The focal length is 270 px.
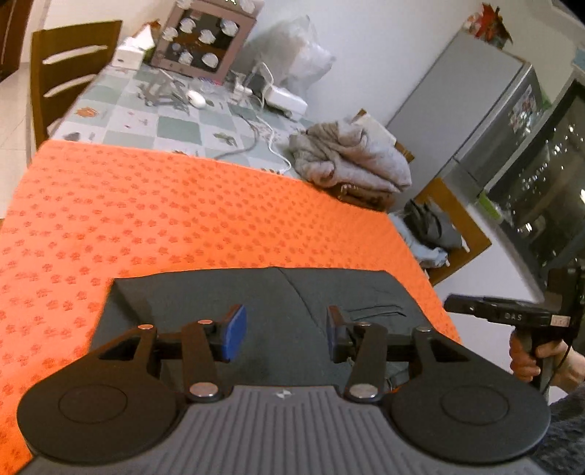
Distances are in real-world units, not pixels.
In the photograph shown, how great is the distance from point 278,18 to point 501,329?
208.3 cm

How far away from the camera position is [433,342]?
0.082 m

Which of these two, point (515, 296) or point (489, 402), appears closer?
point (489, 402)

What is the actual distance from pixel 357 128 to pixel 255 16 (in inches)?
22.57

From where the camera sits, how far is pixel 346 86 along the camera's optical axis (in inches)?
47.56

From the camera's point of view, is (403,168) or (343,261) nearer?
(343,261)

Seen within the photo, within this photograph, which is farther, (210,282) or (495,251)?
(495,251)

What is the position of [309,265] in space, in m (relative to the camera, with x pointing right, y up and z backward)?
(0.036, -0.030, -0.414)

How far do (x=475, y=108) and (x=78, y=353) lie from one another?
1616 mm

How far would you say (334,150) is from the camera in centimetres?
57.0

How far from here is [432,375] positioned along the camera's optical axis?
2.37 inches

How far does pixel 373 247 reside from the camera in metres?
0.559

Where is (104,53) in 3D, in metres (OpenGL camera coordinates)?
(-0.651, 0.692, -0.623)

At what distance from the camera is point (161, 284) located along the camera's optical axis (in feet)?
0.771

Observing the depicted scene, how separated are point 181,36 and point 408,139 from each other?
4.163ft

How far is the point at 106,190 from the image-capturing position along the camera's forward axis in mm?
303

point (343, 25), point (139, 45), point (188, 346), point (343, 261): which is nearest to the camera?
point (188, 346)

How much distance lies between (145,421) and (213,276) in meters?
0.231

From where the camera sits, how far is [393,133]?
144.5 centimetres

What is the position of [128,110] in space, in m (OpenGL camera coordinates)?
(-0.330, 0.283, -0.448)

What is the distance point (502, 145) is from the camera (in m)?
1.113

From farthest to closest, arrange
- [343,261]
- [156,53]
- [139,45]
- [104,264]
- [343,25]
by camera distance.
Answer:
[343,25] > [156,53] > [139,45] > [343,261] > [104,264]

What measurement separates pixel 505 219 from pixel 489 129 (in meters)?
0.772
